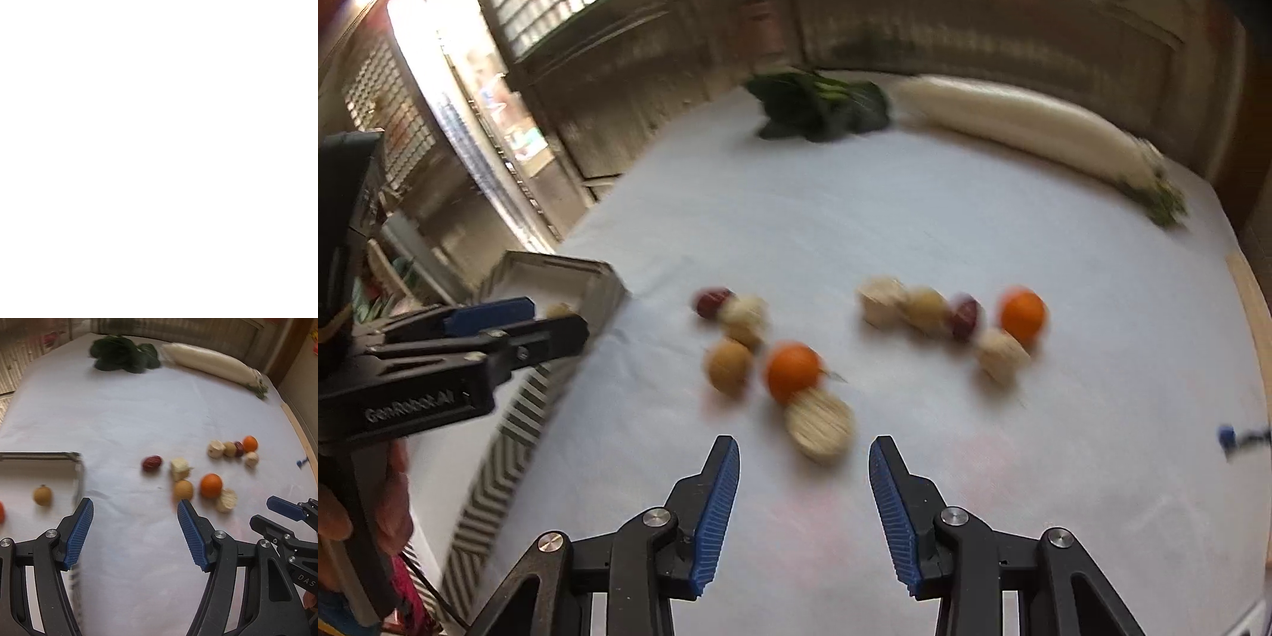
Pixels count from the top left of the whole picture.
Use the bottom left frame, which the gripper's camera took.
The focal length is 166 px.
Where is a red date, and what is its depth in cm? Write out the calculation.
Position in the image: (152, 463)
Endpoints: (141, 466), (162, 461)
Span in the image = sqrt((162 - 141)^2 + (466 - 461)^2) = 22 px
Physical span ≈ 2.8 cm
Distance from the camera = focal length * physical span / span in the image = 166 * 2.8 / 22 = 21.1 cm
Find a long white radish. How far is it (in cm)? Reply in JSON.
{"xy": [212, 360], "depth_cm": 33.1}
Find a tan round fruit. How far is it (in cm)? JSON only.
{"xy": [43, 495], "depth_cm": 16.8}
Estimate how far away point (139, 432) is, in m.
0.249
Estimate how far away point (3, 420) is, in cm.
25.4
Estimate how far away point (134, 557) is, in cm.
16.3
